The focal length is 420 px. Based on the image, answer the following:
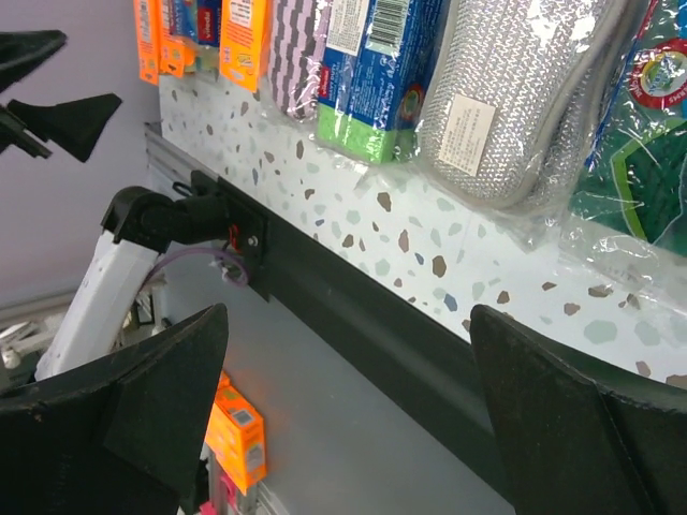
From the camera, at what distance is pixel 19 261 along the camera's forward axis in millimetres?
700

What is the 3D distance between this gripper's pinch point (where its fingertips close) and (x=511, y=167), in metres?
0.140

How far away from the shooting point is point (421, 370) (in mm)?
396

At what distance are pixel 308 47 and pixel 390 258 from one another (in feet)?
0.623

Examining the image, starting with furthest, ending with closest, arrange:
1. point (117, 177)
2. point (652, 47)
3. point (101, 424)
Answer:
point (117, 177)
point (652, 47)
point (101, 424)

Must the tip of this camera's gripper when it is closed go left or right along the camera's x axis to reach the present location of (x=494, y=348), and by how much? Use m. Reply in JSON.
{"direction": "right", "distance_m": 0.043}

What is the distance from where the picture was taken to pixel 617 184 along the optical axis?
0.192 metres

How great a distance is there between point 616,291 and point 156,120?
0.765 meters

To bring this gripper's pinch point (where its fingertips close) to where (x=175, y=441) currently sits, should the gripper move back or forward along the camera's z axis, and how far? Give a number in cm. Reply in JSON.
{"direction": "back", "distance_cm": 4.4}

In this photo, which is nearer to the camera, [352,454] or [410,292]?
[410,292]

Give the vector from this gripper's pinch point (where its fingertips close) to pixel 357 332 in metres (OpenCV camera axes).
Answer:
(0.008, 0.054, 0.301)

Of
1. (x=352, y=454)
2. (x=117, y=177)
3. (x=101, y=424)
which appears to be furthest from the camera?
(x=117, y=177)

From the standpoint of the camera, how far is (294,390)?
0.584m

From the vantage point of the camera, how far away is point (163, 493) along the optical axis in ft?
0.324

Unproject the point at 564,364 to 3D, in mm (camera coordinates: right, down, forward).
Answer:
(45, 21, 89)

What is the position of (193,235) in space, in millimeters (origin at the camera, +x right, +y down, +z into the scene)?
(-203, -37, 540)

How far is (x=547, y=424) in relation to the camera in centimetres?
9.0

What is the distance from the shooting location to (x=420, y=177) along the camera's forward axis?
0.348 m

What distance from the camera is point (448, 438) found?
391 mm

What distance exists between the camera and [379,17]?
26.4 centimetres

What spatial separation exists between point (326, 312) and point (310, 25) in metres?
0.288

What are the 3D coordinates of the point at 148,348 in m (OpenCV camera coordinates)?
(-0.048, 0.020, 0.100)

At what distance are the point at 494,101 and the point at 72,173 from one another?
0.724 meters

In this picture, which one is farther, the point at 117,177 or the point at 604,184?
the point at 117,177

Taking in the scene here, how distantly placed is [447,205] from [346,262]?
142 mm

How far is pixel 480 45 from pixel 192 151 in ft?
1.724
